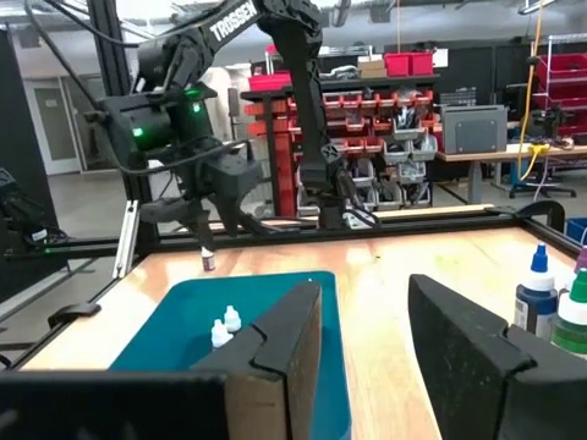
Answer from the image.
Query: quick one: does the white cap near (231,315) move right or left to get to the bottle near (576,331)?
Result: Right.
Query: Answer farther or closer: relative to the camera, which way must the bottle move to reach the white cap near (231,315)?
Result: Farther.
